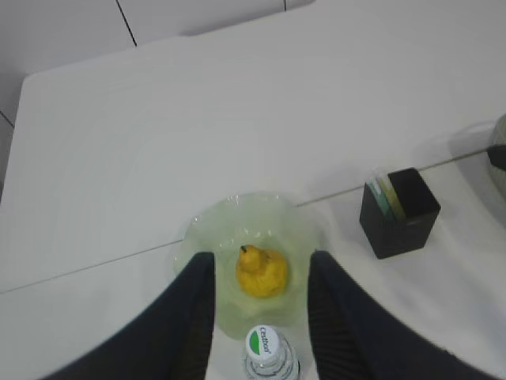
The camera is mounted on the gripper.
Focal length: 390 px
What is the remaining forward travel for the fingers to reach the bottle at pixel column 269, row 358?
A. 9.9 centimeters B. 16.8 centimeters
B
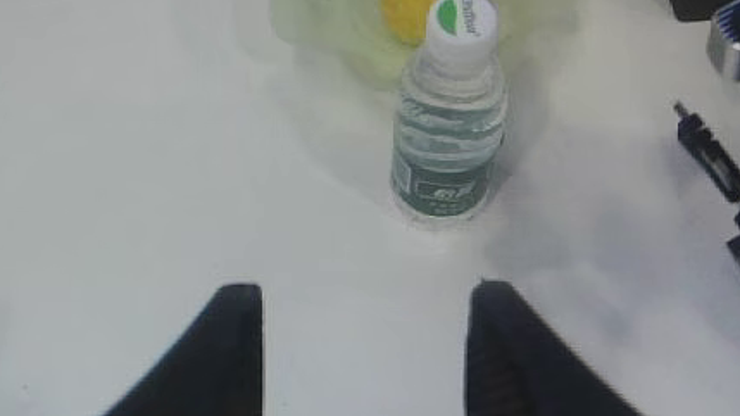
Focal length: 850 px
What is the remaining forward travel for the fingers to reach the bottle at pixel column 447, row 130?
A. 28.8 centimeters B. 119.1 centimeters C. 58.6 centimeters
A
